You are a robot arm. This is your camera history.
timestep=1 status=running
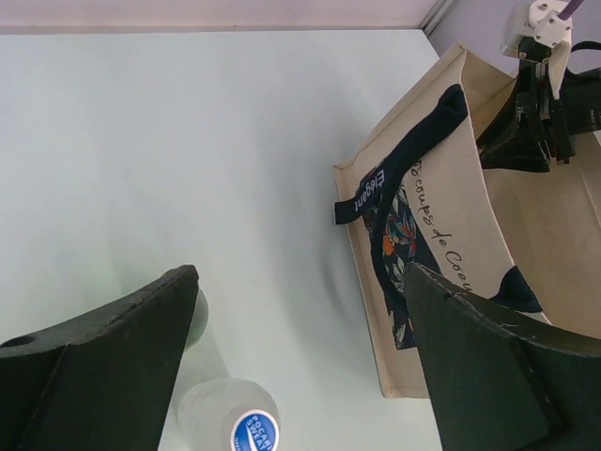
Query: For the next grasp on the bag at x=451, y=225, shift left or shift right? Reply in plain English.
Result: To grasp the bag at x=451, y=225, the jaws have to slide right.
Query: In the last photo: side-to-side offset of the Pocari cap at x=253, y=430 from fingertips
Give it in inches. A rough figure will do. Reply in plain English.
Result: The lateral offset of the Pocari cap at x=253, y=430 from the gripper fingertips is 1 inch left.
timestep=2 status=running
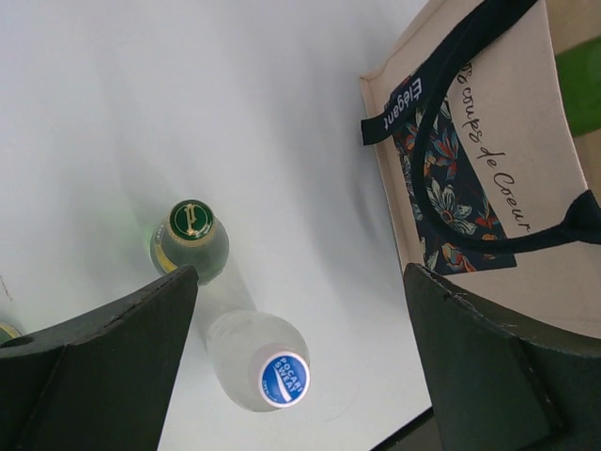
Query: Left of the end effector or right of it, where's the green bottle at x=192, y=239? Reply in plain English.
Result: With the gripper as reference, the green bottle at x=192, y=239 sits to the left.
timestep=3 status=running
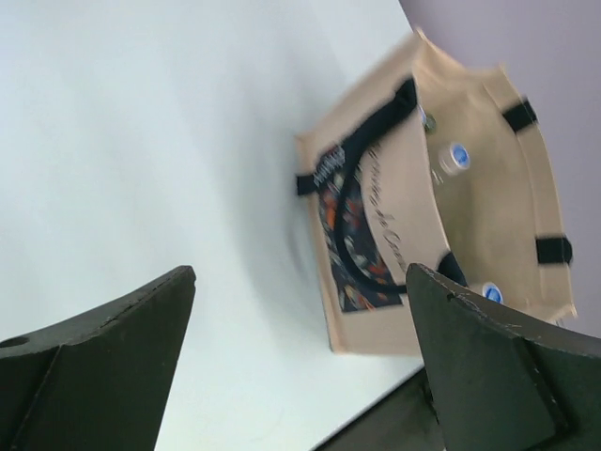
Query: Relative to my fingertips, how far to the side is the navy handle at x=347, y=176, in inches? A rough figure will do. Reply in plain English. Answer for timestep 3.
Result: The side-to-side move that centers the gripper on the navy handle at x=347, y=176 is 2 inches right.
